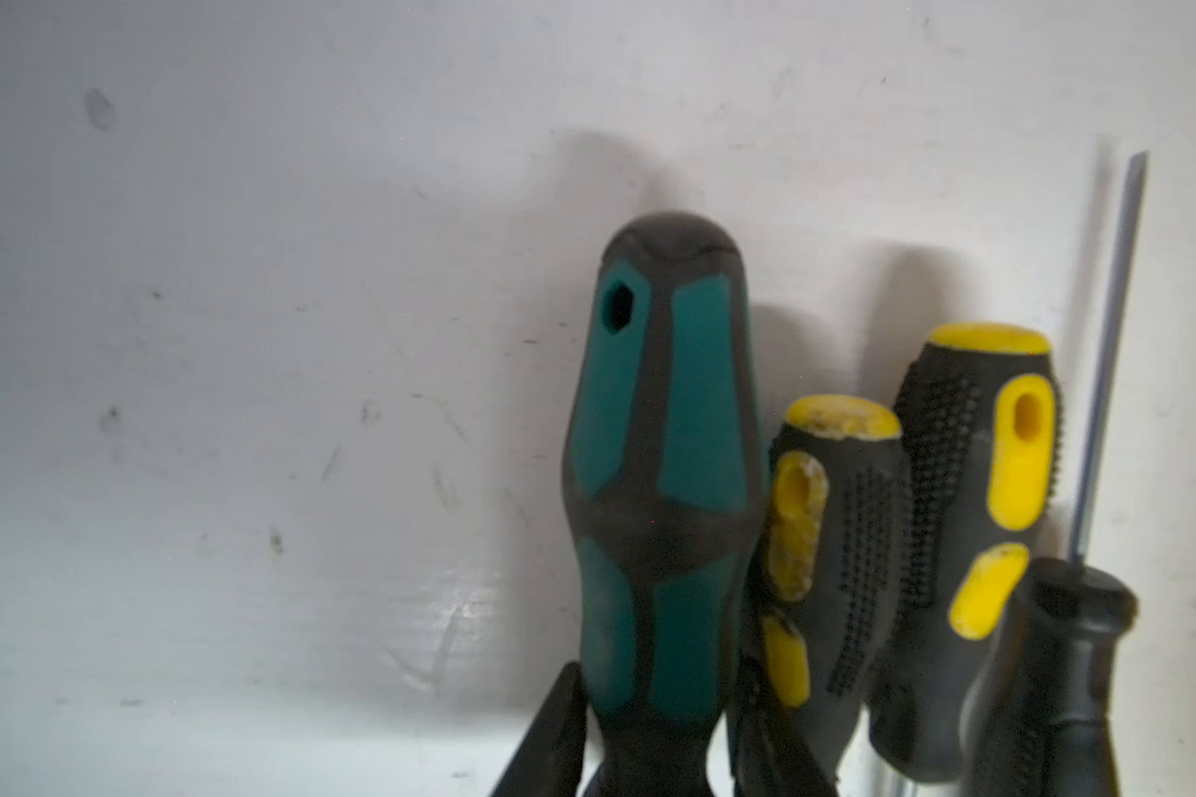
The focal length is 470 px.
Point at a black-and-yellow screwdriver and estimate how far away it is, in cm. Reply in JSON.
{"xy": [977, 404], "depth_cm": 7.4}
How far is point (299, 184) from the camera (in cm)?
8.0
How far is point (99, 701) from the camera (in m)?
0.091
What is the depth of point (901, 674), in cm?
9.1
